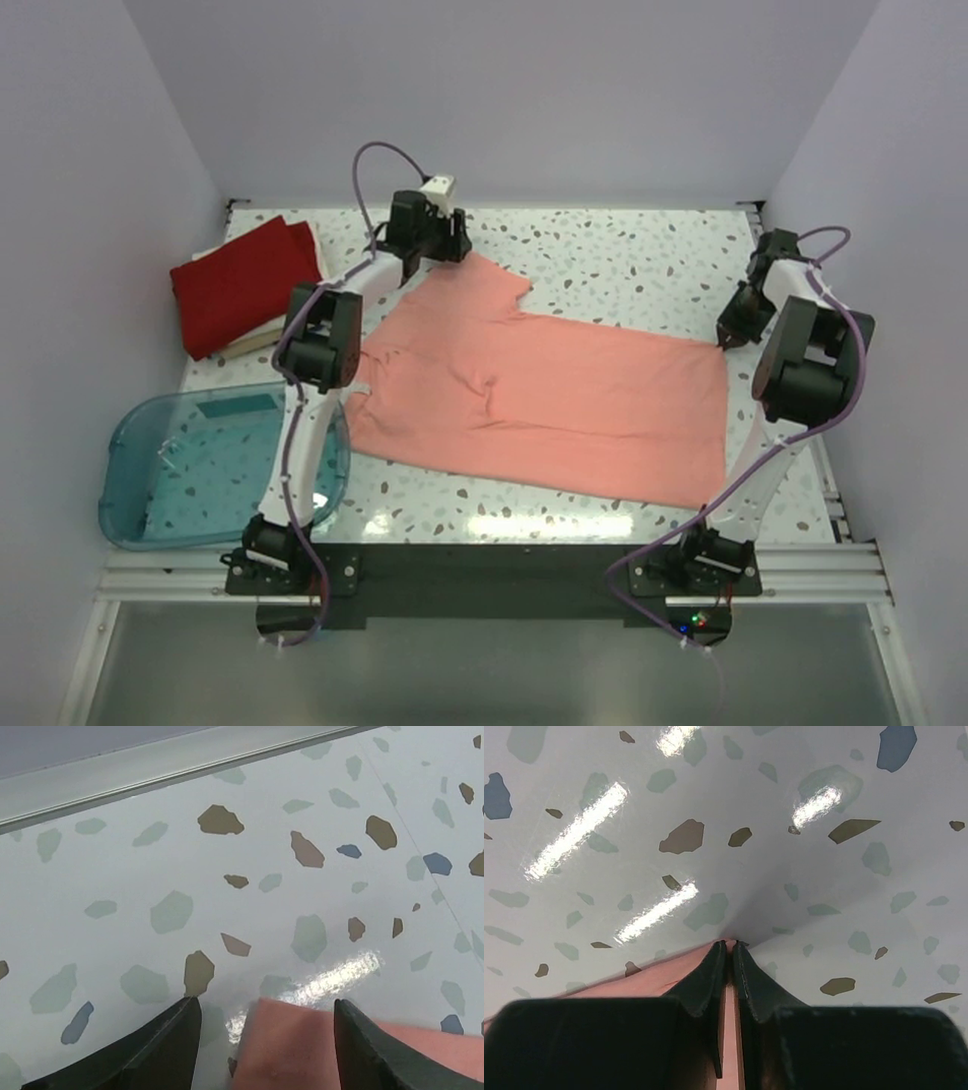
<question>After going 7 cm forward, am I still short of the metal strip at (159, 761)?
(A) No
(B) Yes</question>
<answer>(B)</answer>
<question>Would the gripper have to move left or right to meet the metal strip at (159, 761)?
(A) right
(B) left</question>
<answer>(B)</answer>
